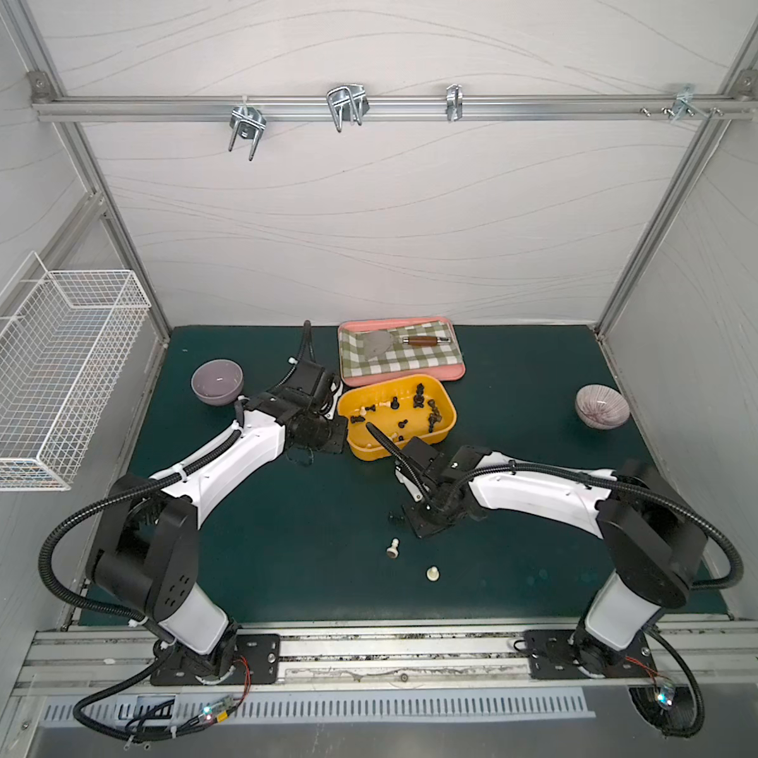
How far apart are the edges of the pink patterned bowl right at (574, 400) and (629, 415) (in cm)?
11.6
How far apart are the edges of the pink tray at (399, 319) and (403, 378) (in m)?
0.185
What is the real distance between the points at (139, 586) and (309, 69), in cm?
81.6
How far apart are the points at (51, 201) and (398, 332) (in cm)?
78.5
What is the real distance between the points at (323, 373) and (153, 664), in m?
0.450
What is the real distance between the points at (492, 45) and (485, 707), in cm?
106.3
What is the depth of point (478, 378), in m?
1.142
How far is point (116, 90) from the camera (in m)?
0.812
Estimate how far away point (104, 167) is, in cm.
91.4
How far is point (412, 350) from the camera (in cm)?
118.3
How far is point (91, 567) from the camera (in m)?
0.464
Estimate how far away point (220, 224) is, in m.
1.030
